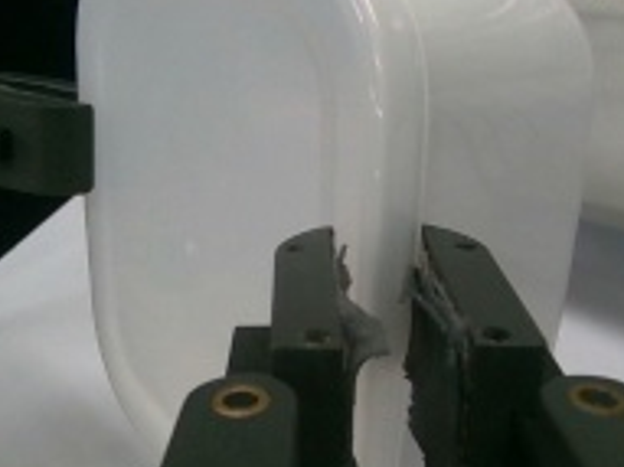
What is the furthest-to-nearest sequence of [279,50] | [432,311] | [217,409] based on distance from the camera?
1. [279,50]
2. [432,311]
3. [217,409]

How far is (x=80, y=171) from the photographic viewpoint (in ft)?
0.597

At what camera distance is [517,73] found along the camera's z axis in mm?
152

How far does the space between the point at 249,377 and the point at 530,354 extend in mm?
30

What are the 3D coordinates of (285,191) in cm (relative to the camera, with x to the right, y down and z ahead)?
(-0.5, -0.8, 14.3)

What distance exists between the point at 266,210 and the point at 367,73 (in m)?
0.053

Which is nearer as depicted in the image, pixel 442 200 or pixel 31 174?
pixel 442 200

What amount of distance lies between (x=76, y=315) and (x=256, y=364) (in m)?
0.361

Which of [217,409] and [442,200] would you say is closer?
[217,409]

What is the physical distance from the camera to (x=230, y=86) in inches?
5.97

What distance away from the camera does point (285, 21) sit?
0.128 m

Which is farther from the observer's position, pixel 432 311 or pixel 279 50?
pixel 279 50

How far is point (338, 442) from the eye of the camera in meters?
0.077

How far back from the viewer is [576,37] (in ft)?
0.556

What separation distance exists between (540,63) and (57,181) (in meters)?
0.120

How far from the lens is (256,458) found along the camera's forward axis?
6.1 cm

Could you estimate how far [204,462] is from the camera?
0.199 feet

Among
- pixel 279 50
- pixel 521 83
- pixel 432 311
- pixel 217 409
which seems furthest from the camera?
pixel 521 83

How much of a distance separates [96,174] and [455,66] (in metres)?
0.103

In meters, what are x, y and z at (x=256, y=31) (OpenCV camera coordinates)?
(-0.011, -0.039, 0.138)

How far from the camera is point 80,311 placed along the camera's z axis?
0.419 m

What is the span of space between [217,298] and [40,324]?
0.958ft

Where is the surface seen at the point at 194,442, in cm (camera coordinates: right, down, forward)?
(-1.1, 1.9, 6.3)
